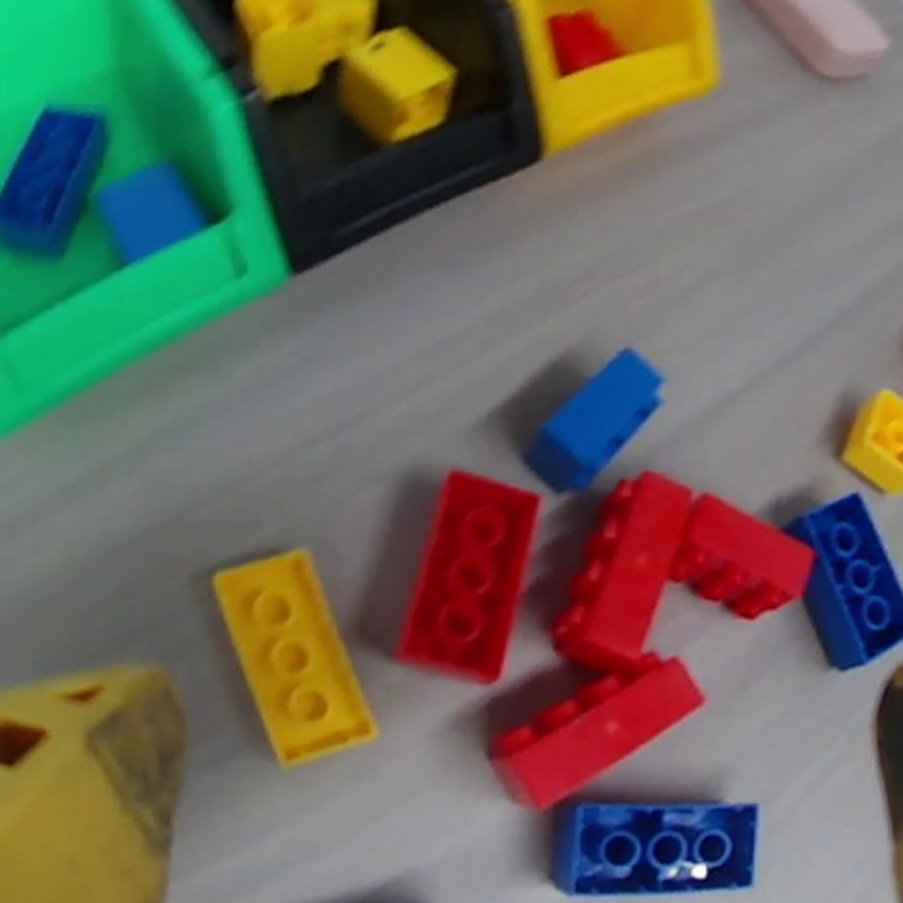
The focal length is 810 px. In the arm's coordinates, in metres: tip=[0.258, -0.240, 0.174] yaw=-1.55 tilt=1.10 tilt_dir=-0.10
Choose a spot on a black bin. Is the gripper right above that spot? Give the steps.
Black bin: at (381, 198)
Going straight down, the gripper lands at: (396, 781)
Gap right in the image ~ -0.023 m
Gap up in the image ~ 0.195 m
Image right, in the arm's axes = (cos(yaw), sin(yaw)) = (cos(-1.55), sin(-1.55)) = (0.021, -1.000)
Image up, in the arm's axes = (-sin(yaw), cos(yaw)) = (1.000, 0.021)
Move = gap right * image right + gap up * image up = -0.023 * (0.021, -1.000) + 0.195 * (1.000, 0.021) = (0.195, 0.027) m
Target = tip + move = (0.258, -0.240) + (0.195, 0.027) = (0.453, -0.213) m
Length of the move = sqrt(0.195**2 + 0.027**2) = 0.197 m
Lined up (within 0.02 m)? 0.197 >= 0.02, so no
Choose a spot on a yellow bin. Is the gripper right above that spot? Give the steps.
Yellow bin: at (636, 69)
Going straight down, the gripper lands at: (396, 781)
Gap right in the image ~ 0.080 m
Gap up in the image ~ 0.288 m
Image right, in the arm's axes = (cos(yaw), sin(yaw)) = (cos(-1.55), sin(-1.55)) = (0.021, -1.000)
Image up, in the arm's axes = (-sin(yaw), cos(yaw)) = (1.000, 0.021)
Move = gap right * image right + gap up * image up = 0.080 * (0.021, -1.000) + 0.288 * (1.000, 0.021) = (0.290, -0.074) m
Target = tip + move = (0.258, -0.240) + (0.290, -0.074) = (0.548, -0.314) m
Length of the move = sqrt(0.290**2 + (-0.074)**2) = 0.299 m
Lined up (within 0.02 m)? 0.299 >= 0.02, so no
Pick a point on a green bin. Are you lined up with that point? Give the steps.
Green bin: at (123, 318)
Going straight down, the gripper lands at: (396, 781)
Gap right in the image ~ -0.103 m
Gap up in the image ~ 0.130 m
Image right, in the arm's axes = (cos(yaw), sin(yaw)) = (cos(-1.55), sin(-1.55)) = (0.021, -1.000)
Image up, in the arm's axes = (-sin(yaw), cos(yaw)) = (1.000, 0.021)
Move = gap right * image right + gap up * image up = -0.103 * (0.021, -1.000) + 0.130 * (1.000, 0.021) = (0.128, 0.106) m
Target = tip + move = (0.258, -0.240) + (0.128, 0.106) = (0.386, -0.134) m
Length of the move = sqrt(0.128**2 + 0.106**2) = 0.166 m
Lined up (within 0.02 m)? 0.166 >= 0.02, so no
